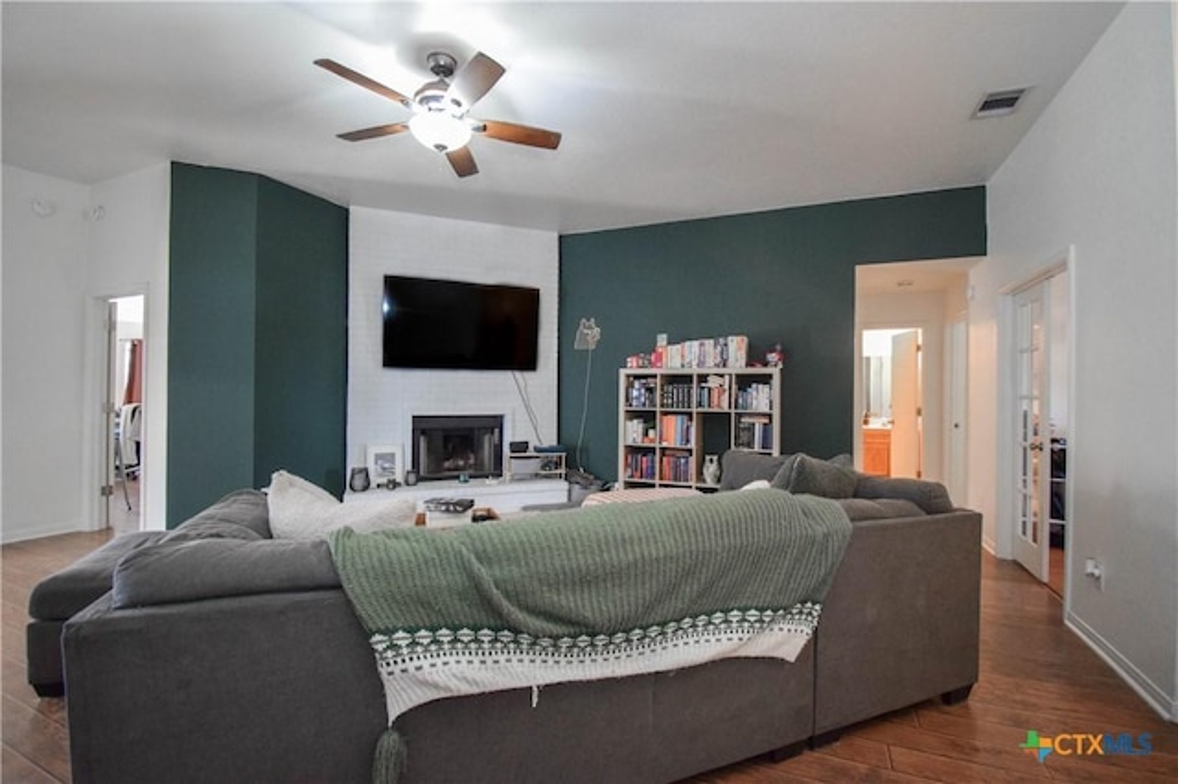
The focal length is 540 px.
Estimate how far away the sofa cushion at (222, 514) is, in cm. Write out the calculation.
Endpoints: (171, 530), (271, 530)
Actual size ~ 32.3 cm
Size in the image = 271 - 171 = 100 px
Depth = focal length * actual size / size in the image = 540 * 32.3 / 100 = 174.4 cm
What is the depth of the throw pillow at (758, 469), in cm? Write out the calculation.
Endpoints: (721, 458), (784, 462)
Actual size ~ 35.4 cm
Size in the image = sqrt((784 - 721)**2 + (462 - 458)**2) = 63 px
Depth = focal length * actual size / size in the image = 540 * 35.4 / 63 = 303.4 cm
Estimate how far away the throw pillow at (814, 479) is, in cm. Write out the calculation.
Endpoints: (773, 477), (858, 483)
Actual size ~ 32.3 cm
Size in the image = sqrt((858 - 773)**2 + (483 - 477)**2) = 85 px
Depth = focal length * actual size / size in the image = 540 * 32.3 / 85 = 205.2 cm
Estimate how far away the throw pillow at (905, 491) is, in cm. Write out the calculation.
Endpoints: (855, 492), (954, 506)
Actual size ~ 38.5 cm
Size in the image = sqrt((954 - 855)**2 + (506 - 492)**2) = 100 px
Depth = focal length * actual size / size in the image = 540 * 38.5 / 100 = 207.9 cm
